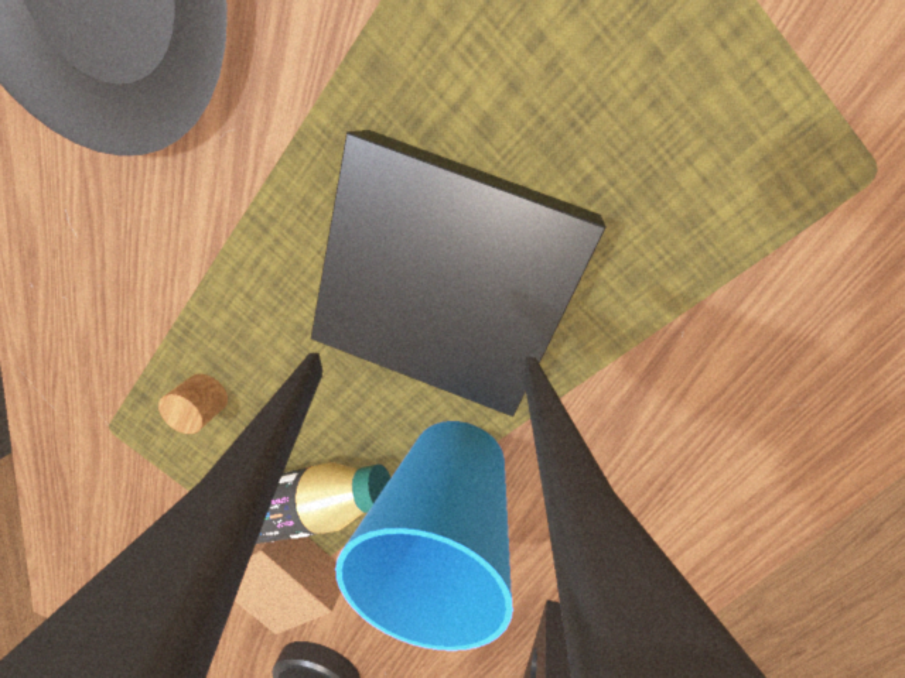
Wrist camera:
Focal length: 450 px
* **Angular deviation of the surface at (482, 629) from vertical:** 9°
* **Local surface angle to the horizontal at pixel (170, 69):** 26°
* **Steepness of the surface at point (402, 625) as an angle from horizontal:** 82°
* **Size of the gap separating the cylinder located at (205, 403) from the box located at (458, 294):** 11.0 centimeters
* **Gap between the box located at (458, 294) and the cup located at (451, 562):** 3.3 centimeters
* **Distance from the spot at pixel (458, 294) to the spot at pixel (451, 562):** 16.8 centimeters
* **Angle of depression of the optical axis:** 61°
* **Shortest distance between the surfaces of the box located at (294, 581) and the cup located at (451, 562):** 13.1 centimeters
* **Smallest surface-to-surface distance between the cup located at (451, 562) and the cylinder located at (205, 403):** 13.7 centimeters
